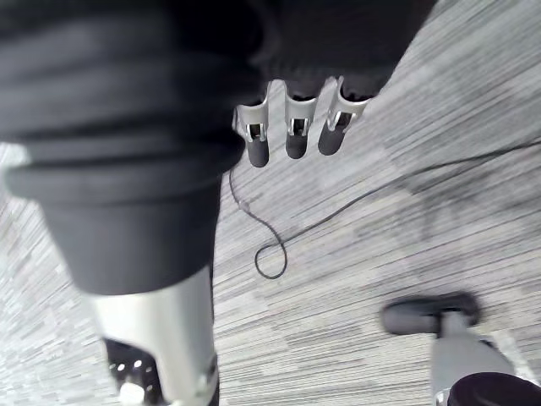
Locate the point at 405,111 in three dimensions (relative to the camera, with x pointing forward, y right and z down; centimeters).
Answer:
(56.7, 31.5, -22.5)

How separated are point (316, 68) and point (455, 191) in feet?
2.014

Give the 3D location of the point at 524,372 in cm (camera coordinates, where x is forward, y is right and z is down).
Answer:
(50.3, 53.3, 32.5)

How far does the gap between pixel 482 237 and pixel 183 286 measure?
65.7 cm

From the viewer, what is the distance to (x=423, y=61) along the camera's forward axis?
541 millimetres

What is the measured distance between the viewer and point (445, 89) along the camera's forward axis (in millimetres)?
528

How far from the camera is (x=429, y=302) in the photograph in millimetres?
571

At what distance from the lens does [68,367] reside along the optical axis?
1328 mm

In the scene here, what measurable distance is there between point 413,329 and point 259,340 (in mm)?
461

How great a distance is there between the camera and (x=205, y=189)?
0.214 ft

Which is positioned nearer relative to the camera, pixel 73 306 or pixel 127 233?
pixel 127 233

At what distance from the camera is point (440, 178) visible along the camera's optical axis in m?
0.549

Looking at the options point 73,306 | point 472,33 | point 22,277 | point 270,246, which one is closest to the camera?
point 472,33

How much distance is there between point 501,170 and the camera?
1.639 ft

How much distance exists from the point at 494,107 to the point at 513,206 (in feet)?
0.647

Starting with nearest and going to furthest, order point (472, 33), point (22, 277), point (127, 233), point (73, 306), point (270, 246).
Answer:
1. point (127, 233)
2. point (472, 33)
3. point (270, 246)
4. point (73, 306)
5. point (22, 277)

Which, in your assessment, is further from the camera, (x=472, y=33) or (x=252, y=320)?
(x=252, y=320)

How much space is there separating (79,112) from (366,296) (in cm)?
70.6

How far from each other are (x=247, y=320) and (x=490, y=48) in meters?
0.911

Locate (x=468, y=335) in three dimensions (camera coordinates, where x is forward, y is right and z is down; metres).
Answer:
(0.433, 0.351, 0.208)

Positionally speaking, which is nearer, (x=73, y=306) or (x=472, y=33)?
(x=472, y=33)

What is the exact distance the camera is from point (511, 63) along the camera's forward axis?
47.4 centimetres

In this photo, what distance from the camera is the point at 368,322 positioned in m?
0.653
